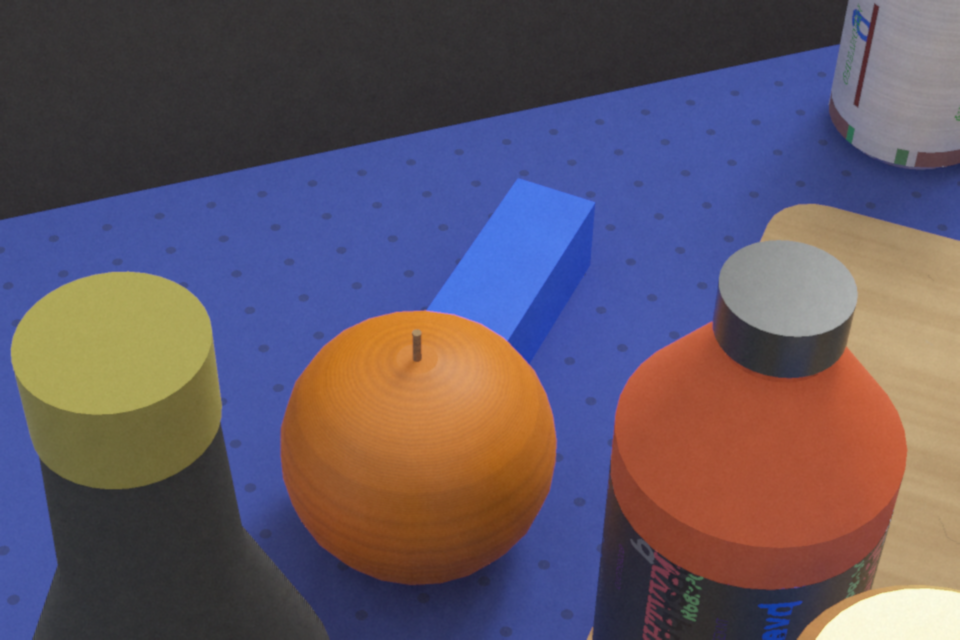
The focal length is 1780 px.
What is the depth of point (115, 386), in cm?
26.2
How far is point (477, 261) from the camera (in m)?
0.58
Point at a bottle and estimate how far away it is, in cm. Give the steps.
Pixel: (750, 463)
Opposite edges: (613, 432), (905, 462)
Size in the image = √((905 - 613)² + (462 - 432)²) = 294 px
Actual size ≈ 6.8 cm
Depth = focal length × actual size / size in the image = 1780 × 6.8 / 294 = 41.2 cm
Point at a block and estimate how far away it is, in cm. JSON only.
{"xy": [523, 266], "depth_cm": 57.5}
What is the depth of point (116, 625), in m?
0.29
